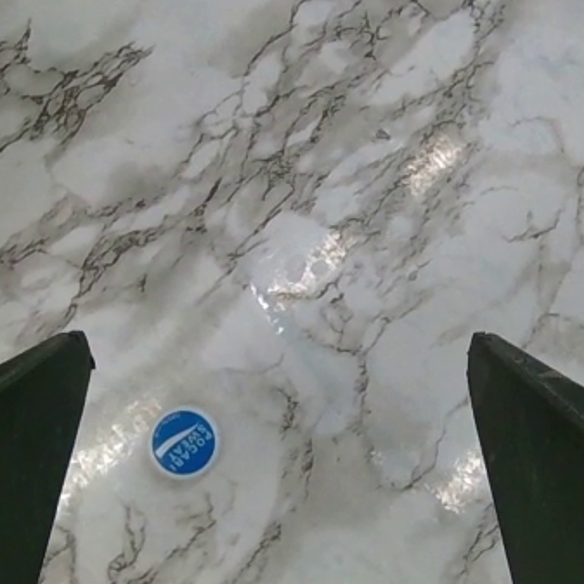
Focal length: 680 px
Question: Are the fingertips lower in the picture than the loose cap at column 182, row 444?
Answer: No.

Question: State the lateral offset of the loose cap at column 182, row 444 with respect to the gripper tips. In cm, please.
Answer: For the loose cap at column 182, row 444: 4.1 cm left.

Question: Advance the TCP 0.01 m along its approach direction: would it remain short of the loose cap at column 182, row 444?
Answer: yes

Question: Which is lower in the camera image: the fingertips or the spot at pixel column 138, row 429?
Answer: The spot at pixel column 138, row 429 is lower in the camera image.

